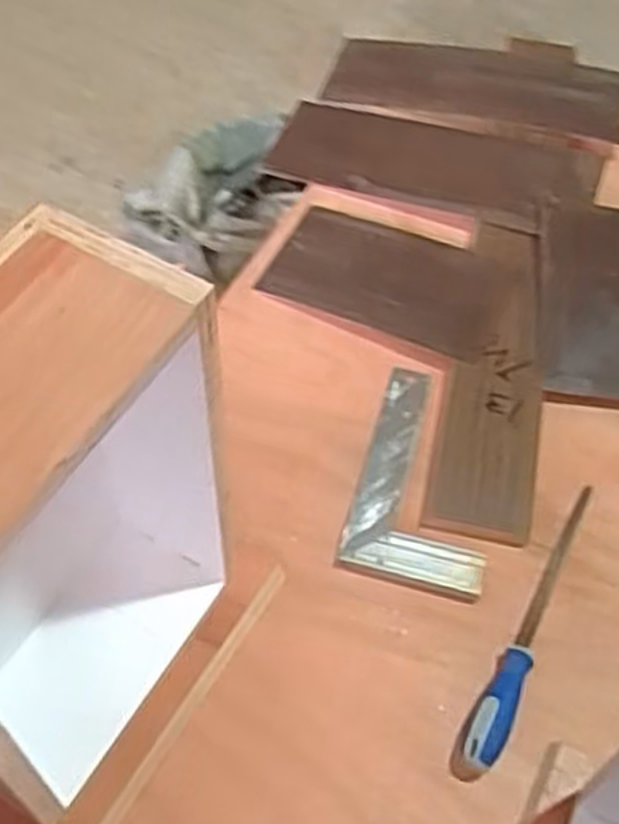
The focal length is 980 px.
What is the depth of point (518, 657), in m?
0.897
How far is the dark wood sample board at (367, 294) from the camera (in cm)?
117.1
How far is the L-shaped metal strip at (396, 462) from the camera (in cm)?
100.5
